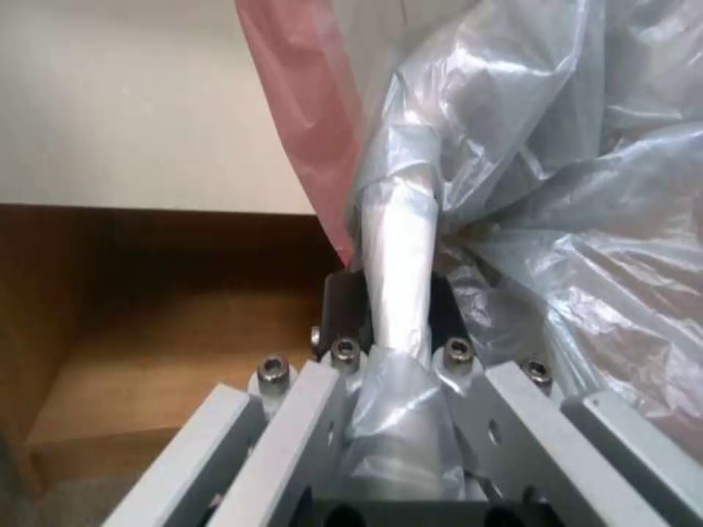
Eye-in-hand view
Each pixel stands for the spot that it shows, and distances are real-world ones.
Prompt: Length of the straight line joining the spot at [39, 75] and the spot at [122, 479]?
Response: About 365 millimeters

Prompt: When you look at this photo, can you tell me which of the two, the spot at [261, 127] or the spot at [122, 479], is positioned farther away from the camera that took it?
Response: The spot at [122, 479]

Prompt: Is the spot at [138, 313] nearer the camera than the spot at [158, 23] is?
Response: No

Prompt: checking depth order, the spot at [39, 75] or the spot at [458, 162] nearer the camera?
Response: The spot at [458, 162]

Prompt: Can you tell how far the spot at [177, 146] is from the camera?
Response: About 259 millimeters

